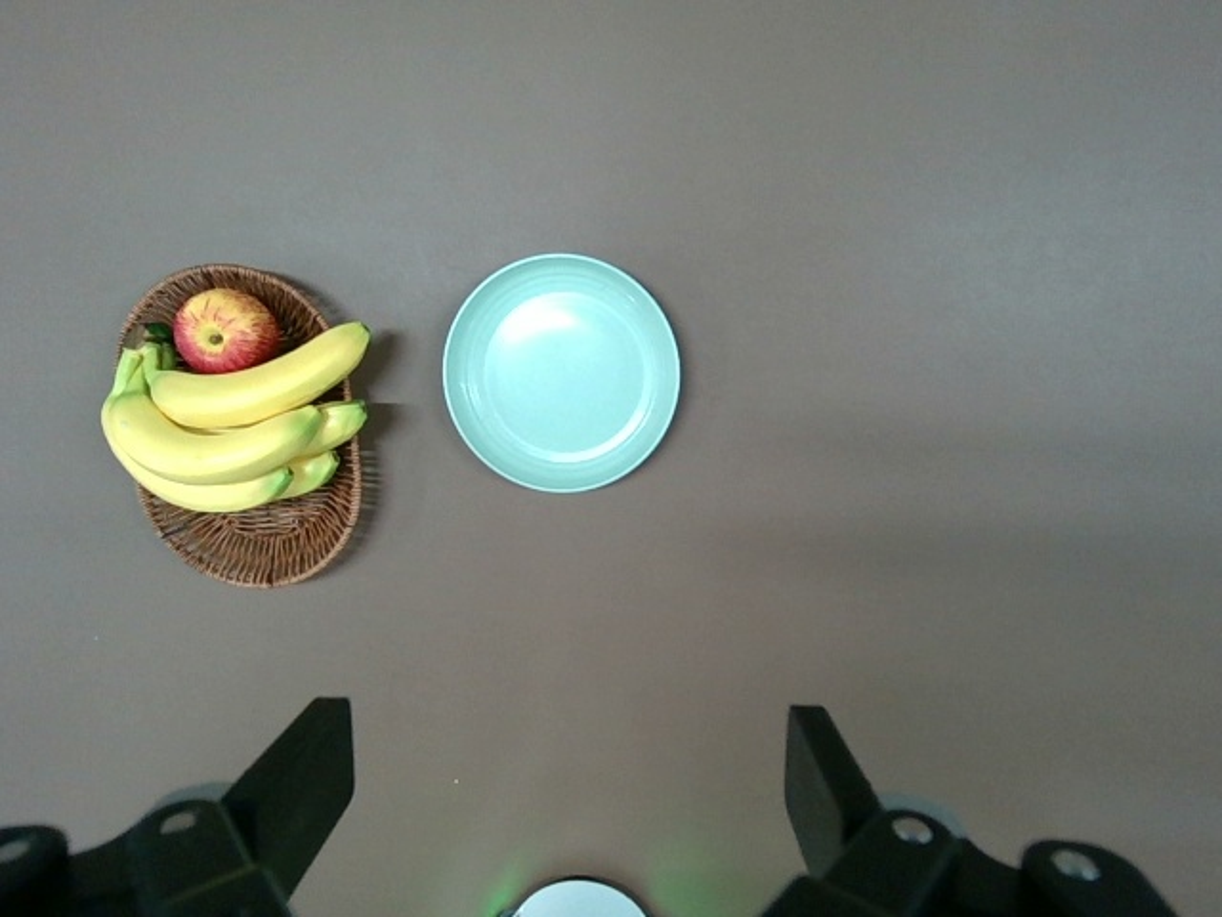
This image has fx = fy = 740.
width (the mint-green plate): 19.7 cm
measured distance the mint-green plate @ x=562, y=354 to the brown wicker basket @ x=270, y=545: 31.8 cm
